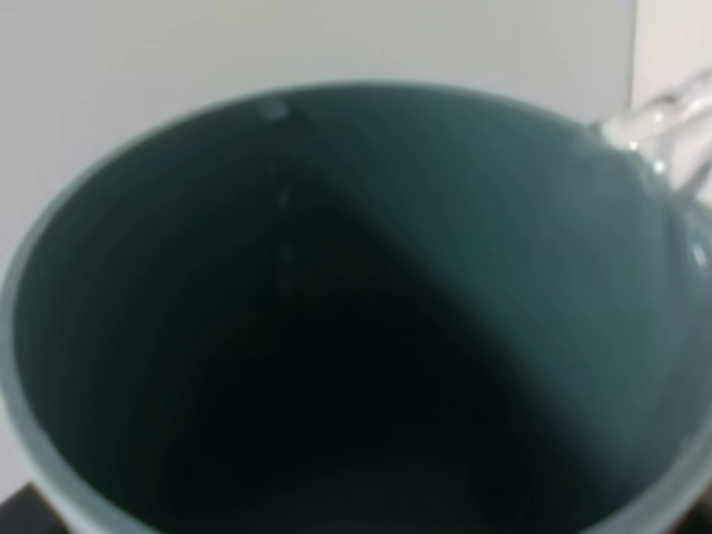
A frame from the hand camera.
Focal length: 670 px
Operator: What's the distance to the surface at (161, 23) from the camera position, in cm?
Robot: Around 29.0 cm.
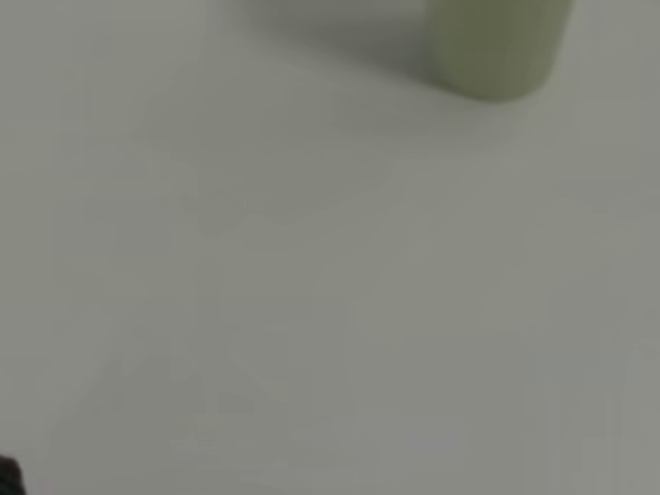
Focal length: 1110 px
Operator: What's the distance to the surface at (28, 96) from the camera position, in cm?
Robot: Around 46.2 cm.
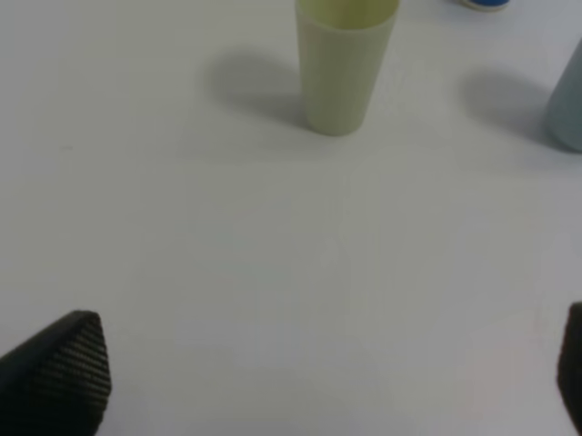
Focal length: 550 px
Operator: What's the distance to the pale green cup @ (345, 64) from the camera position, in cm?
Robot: Around 37.7 cm.
